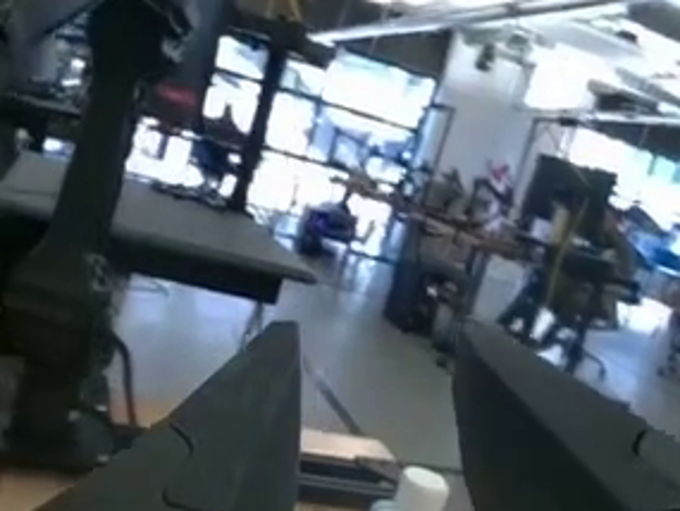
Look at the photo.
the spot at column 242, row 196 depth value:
154 cm
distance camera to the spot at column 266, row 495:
7 cm
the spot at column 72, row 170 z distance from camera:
63 cm
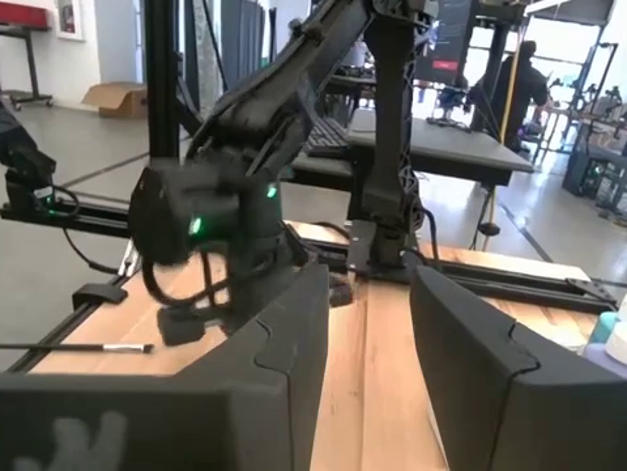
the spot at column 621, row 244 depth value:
346 cm
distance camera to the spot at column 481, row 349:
7 cm
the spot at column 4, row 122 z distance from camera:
67 cm
